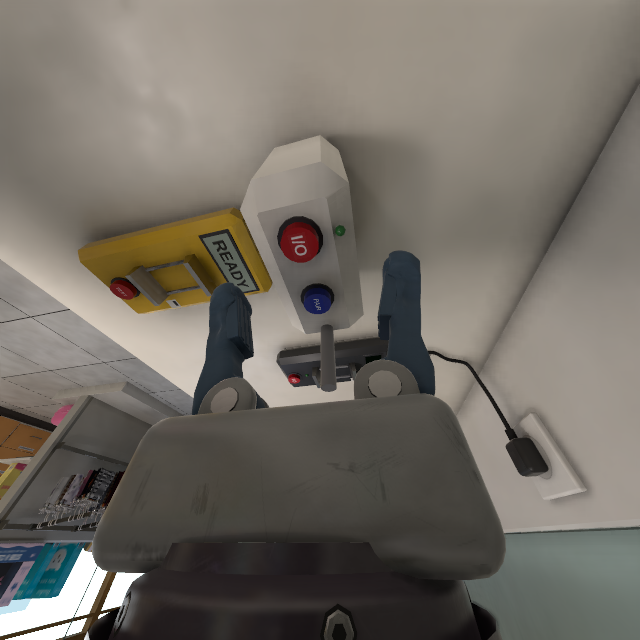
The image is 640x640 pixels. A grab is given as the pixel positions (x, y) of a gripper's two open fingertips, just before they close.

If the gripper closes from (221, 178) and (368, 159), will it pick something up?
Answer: No

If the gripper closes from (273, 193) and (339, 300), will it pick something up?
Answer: No

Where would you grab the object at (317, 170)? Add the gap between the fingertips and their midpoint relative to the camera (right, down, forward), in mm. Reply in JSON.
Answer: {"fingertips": [[256, 267], [372, 244]], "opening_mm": 83, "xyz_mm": [-5, -44, 156]}

